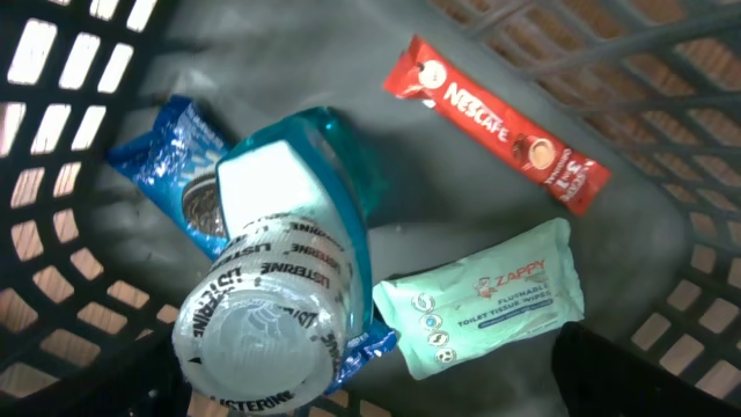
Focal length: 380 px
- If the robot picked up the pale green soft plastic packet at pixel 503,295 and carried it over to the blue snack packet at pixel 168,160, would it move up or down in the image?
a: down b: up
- b: up
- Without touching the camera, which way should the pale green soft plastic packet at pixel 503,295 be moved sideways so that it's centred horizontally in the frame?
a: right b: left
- b: left
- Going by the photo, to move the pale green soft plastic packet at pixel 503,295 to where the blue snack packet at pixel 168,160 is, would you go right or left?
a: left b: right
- a: left
